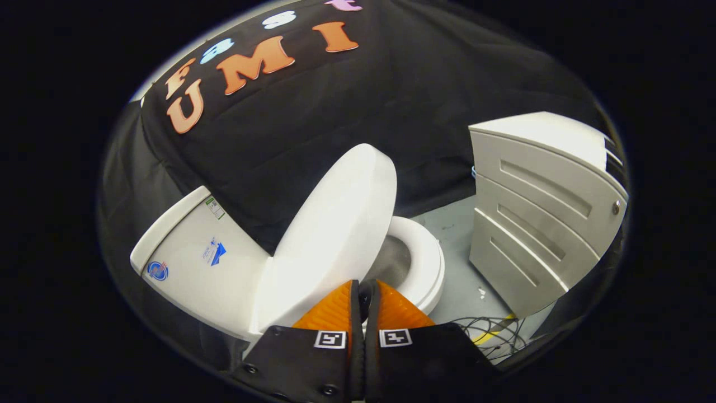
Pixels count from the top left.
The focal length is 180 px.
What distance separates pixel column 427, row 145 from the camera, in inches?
37.3 in.
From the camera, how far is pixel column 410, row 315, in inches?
3.5 in.
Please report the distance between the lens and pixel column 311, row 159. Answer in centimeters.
89.0 cm.
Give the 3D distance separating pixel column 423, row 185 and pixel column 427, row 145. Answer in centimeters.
28.8 cm.
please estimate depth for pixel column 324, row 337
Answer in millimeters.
63 mm.
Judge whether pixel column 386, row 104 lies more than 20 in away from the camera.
Yes.
